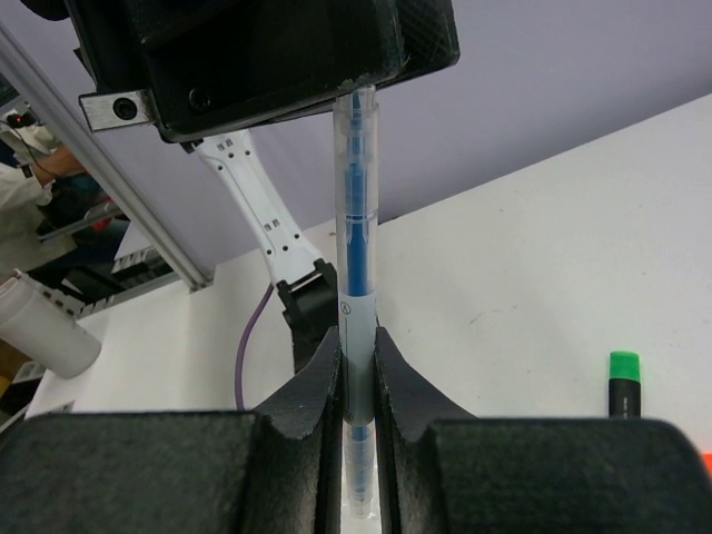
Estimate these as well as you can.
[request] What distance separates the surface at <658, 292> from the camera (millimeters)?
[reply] Around 493mm
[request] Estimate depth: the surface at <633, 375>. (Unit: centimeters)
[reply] Around 42.5cm
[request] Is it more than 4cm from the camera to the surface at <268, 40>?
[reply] Yes
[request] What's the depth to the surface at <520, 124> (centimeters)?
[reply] Around 72.4cm
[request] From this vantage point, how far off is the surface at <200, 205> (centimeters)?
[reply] Around 72.3cm
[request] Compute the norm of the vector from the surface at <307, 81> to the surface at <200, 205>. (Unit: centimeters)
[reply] Around 69.6cm
